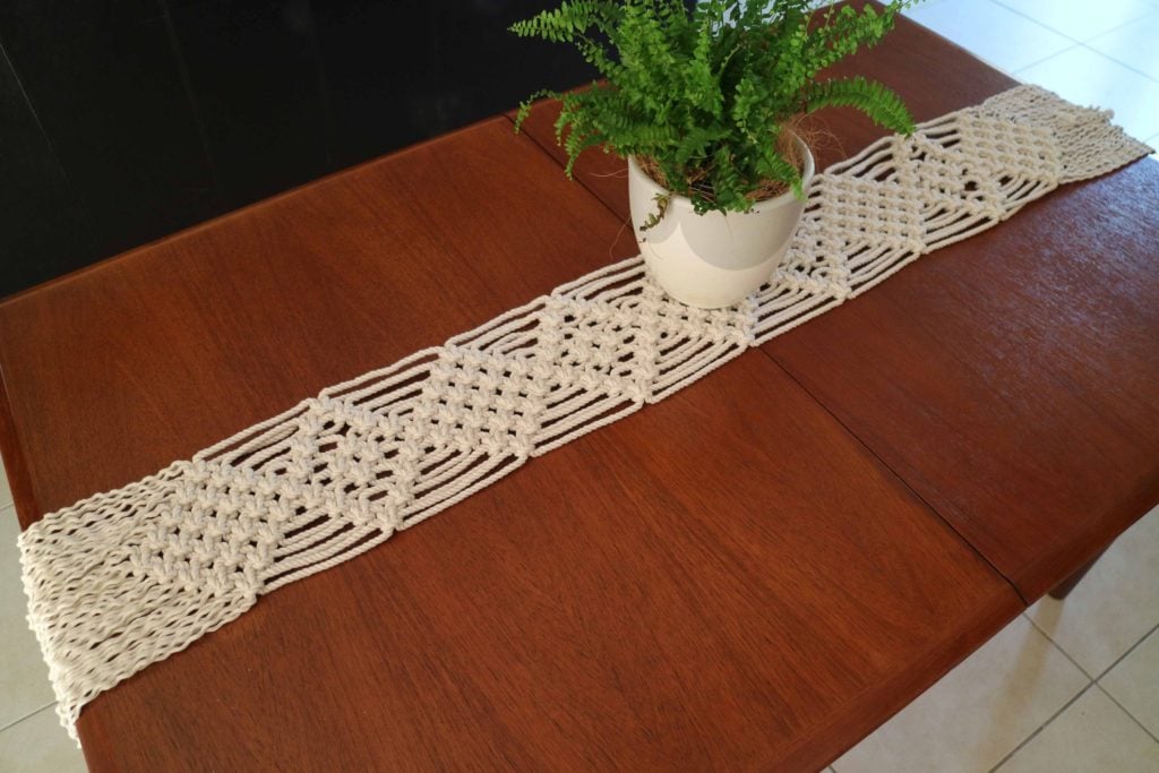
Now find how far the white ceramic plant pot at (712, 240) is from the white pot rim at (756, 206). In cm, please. distance from the white pot rim at (756, 206) to the white ceramic plant pot at (712, 240) is roughly 5.5cm
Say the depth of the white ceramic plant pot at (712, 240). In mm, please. Measured from the camera, the white ceramic plant pot at (712, 240) is 1163mm away.
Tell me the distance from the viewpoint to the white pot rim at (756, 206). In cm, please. Measured from the camera, the white pot rim at (756, 206) is 113.4cm away.
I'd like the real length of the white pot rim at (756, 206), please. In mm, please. Along its longest axis, the white pot rim at (756, 206) measures 157mm.
